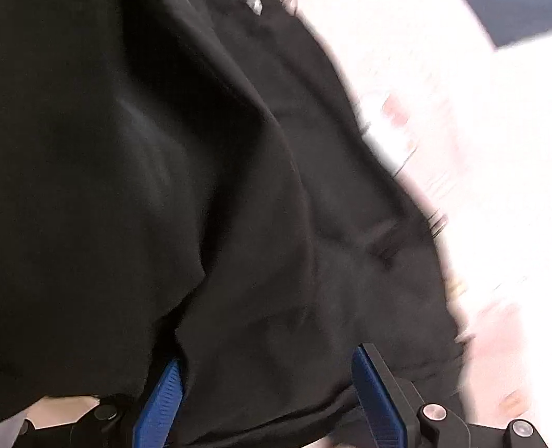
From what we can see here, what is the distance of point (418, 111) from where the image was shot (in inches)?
21.86

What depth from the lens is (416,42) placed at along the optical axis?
49.5 cm

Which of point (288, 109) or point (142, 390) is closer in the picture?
point (142, 390)

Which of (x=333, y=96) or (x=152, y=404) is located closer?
(x=152, y=404)

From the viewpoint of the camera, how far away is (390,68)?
1.739 ft

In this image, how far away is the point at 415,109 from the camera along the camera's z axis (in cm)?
55.5

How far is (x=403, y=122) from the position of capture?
57.2cm

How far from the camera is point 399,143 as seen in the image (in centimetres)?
59.5

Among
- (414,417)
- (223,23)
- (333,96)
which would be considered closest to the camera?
(414,417)

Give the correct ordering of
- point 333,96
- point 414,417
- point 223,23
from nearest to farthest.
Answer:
point 414,417, point 223,23, point 333,96

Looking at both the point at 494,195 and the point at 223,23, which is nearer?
the point at 223,23

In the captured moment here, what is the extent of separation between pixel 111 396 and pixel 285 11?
57.7 centimetres

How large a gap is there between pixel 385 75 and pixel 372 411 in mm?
598

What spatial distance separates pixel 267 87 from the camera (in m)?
0.381

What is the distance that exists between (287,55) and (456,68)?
33.7 cm

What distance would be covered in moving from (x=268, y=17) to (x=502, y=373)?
747 mm

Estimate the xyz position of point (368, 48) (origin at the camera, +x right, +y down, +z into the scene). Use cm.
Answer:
(17.2, -33.6, 52.2)

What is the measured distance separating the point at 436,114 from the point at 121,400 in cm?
65.4

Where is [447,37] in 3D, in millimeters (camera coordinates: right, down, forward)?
(325, -369, 473)

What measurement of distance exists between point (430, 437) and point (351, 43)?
0.619 m

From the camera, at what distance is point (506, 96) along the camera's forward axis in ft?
1.601

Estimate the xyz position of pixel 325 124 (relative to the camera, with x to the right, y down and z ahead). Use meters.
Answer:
(0.074, -0.151, 0.462)

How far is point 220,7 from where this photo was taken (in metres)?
0.347
